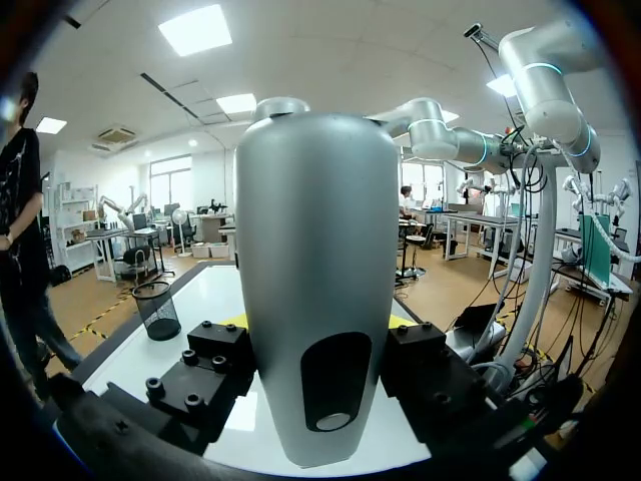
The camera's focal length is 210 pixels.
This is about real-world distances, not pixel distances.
Determine the distance from pixel <206, 148> to pixel <175, 125>. -> 170 centimeters.
For this photo, is pixel <264, 407> or pixel <239, 112> closer to the camera? -> Pixel <264, 407>.
how far is pixel <370, 82> from pixel <392, 100> in real life -> 72 centimeters.
What's the 3D distance pixel <164, 169> to pixel <239, 112>? -> 345 centimeters.
What distance separates pixel <164, 169> from the camera? -> 471 centimeters.
